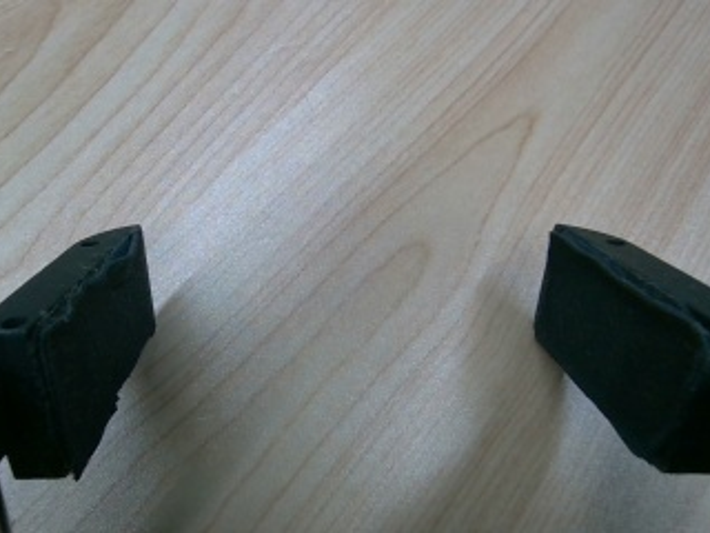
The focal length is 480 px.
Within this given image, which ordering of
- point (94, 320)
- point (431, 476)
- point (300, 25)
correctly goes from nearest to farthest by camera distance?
point (94, 320) → point (431, 476) → point (300, 25)

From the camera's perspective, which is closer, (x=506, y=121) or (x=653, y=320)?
(x=653, y=320)

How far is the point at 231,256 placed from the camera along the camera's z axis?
0.105 metres

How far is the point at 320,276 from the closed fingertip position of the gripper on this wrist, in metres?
0.010

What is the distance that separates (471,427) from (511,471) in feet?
0.034

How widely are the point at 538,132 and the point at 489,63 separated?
0.025m

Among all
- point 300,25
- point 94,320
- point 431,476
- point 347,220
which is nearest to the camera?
point 94,320

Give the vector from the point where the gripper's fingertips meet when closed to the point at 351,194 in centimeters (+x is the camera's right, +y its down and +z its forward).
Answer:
(-0.1, -1.9, 0.2)

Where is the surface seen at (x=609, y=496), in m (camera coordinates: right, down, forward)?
(0.046, 0.042, 0.092)

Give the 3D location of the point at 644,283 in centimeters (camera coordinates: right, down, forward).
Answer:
(4.1, 0.2, 7.3)

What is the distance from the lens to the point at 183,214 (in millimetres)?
109

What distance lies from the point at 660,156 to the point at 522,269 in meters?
0.050

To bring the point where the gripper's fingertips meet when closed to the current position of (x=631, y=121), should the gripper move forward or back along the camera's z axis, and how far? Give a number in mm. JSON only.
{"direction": "forward", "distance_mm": 18}

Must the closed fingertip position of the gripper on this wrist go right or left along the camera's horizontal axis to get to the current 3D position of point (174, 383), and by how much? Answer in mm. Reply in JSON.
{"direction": "left", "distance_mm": 36}

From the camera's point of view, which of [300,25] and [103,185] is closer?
[103,185]

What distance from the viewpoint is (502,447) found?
94mm

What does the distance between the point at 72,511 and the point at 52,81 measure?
105 mm

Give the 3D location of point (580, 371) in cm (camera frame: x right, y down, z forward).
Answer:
(3.8, 1.8, 8.5)

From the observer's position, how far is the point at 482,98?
129 mm

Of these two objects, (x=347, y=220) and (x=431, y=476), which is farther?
(x=347, y=220)

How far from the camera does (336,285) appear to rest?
0.344 ft

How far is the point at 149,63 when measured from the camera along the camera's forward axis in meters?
0.126

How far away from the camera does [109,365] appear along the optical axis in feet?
0.246

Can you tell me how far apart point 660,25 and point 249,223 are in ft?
0.431

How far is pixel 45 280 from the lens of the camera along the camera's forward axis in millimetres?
69

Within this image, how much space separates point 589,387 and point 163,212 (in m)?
0.093

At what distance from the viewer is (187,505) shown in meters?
0.085
